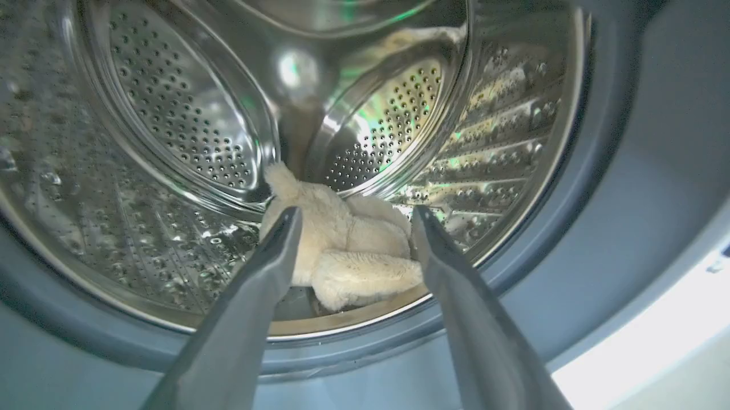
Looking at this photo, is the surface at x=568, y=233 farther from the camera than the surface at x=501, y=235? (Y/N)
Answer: N
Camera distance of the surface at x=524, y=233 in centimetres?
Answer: Approx. 19.7 centimetres
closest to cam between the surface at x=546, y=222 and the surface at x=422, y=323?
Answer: The surface at x=546, y=222
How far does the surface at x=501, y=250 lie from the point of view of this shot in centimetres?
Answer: Approx. 21.0 centimetres
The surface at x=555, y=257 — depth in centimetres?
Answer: Approx. 17.5 centimetres
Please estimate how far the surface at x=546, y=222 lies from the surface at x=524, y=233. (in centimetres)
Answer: Approx. 1.7 centimetres
